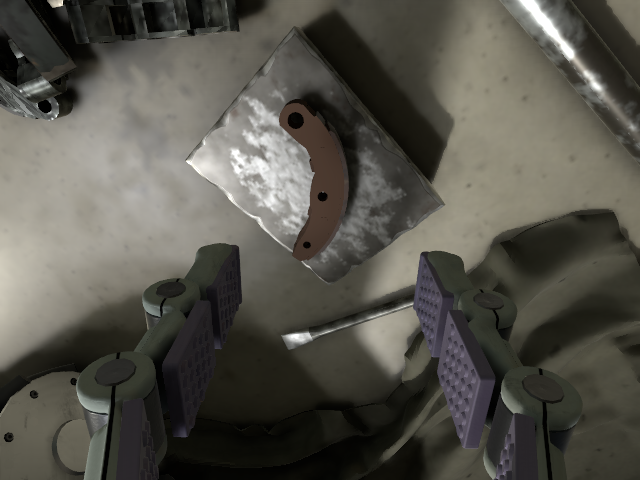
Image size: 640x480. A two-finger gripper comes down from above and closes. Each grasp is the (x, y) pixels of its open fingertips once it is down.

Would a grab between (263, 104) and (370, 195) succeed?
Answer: Yes

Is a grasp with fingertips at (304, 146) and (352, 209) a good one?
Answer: No

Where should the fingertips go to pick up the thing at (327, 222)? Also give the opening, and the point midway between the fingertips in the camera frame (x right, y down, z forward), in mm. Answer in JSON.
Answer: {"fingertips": [[289, 181], [369, 176]], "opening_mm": 44, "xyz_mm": [5, -33, 239]}

